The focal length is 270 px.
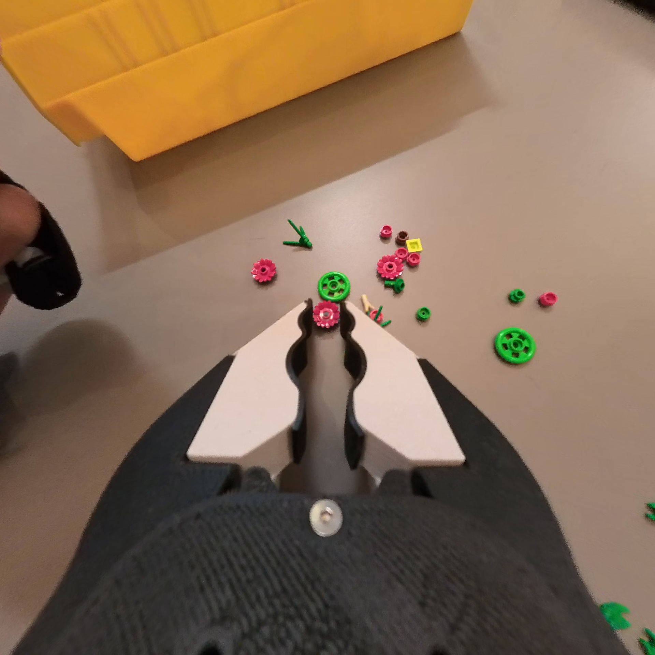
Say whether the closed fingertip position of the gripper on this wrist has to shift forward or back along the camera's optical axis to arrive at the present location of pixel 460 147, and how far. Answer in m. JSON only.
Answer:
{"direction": "forward", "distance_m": 0.029}

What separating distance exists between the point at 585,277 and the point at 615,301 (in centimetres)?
1.8

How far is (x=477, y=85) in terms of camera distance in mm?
194

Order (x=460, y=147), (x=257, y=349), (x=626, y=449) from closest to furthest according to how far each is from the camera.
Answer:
(x=257, y=349) < (x=626, y=449) < (x=460, y=147)

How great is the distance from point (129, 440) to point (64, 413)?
0.147ft

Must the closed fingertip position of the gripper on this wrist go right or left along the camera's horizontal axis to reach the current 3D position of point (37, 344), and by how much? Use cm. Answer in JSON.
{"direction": "left", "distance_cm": 18.1}

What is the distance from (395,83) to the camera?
202 millimetres

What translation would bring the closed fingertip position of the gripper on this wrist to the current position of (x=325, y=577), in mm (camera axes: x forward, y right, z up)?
(-110, 0, -53)

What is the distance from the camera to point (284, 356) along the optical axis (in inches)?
3.70

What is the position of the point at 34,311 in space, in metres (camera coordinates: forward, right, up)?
(0.177, -0.189, 0.010)

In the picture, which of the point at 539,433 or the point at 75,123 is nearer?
the point at 539,433

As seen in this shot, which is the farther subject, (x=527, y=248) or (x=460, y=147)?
(x=460, y=147)

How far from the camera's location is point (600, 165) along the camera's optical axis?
169mm

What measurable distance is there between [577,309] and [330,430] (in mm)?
147

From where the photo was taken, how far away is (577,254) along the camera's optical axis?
0.155 meters

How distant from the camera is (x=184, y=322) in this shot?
0.546 ft

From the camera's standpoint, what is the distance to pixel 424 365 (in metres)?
0.091

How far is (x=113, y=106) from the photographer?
0.534ft

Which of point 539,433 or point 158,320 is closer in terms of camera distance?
point 539,433

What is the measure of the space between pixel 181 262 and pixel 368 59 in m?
0.197

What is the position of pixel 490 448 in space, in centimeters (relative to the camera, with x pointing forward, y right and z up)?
(6.6, 3.9, -2.9)

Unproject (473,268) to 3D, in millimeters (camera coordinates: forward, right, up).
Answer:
(159, 85, 34)

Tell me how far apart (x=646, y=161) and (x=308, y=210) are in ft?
0.681

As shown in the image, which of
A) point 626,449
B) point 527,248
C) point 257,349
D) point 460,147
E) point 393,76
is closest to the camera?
point 257,349

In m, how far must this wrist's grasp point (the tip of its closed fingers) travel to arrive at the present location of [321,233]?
0.051

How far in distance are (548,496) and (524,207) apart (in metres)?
0.157

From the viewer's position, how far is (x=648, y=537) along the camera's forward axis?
119 millimetres
